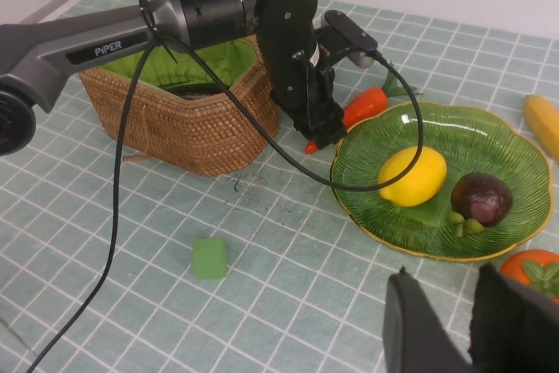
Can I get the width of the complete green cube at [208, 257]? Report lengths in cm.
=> Roughly 4.1 centimeters
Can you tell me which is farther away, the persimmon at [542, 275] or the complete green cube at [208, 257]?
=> The complete green cube
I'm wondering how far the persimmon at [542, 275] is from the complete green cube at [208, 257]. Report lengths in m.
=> Roughly 0.339 meters
